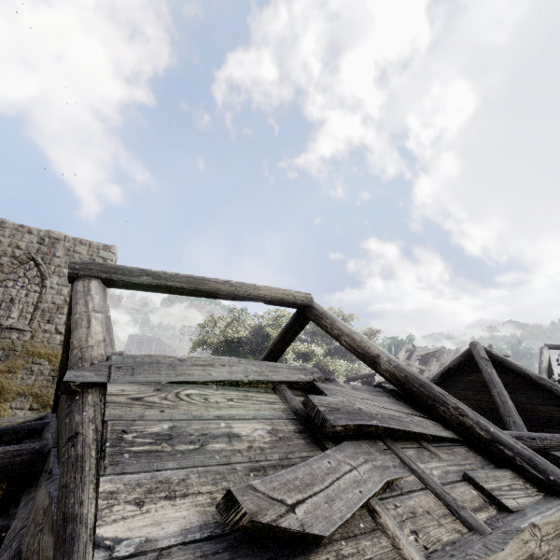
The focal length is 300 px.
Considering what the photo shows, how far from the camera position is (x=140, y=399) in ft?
7.98

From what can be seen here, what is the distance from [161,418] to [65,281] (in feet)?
45.6

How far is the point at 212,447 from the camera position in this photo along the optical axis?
7.34 ft

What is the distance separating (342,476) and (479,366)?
1172 cm

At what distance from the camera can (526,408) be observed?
10.9m

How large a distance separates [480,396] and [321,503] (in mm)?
13311

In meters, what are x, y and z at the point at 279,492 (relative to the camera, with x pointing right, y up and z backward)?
(0.00, -1.26, -1.79)

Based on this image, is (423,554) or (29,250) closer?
(423,554)

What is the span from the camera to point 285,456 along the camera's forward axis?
2.44 m

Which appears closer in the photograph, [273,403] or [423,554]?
[423,554]

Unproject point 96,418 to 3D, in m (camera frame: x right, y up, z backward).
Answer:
(-1.33, -1.01, -2.17)

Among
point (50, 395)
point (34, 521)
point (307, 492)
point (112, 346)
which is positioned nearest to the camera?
point (307, 492)

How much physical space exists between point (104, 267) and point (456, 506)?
224 inches

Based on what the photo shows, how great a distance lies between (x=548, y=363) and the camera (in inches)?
780

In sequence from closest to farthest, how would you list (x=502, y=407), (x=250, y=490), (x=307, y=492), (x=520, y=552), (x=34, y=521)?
(x=250, y=490) < (x=307, y=492) < (x=34, y=521) < (x=520, y=552) < (x=502, y=407)

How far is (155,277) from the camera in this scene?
5.61 metres

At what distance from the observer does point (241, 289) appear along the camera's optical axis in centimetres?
649

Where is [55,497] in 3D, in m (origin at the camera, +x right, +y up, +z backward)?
(-1.58, -1.53, -2.10)

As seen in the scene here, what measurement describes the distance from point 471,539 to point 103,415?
9.48 feet

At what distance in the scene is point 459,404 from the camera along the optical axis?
439 cm

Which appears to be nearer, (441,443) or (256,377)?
(256,377)

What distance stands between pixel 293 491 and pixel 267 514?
31cm

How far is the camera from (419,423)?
12.5ft
